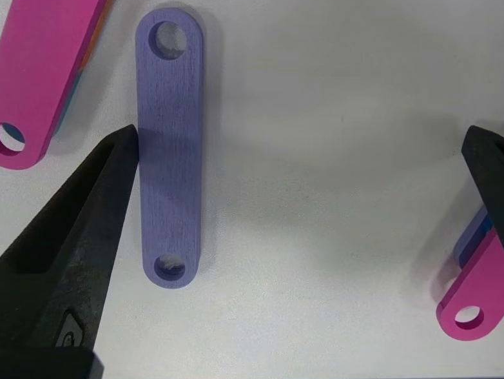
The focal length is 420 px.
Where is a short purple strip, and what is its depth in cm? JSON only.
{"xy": [170, 148], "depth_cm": 12.4}
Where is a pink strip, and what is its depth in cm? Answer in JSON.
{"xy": [52, 38], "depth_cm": 10.9}
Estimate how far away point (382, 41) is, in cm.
11.8
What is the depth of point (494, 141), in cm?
10.5
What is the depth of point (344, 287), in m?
0.144
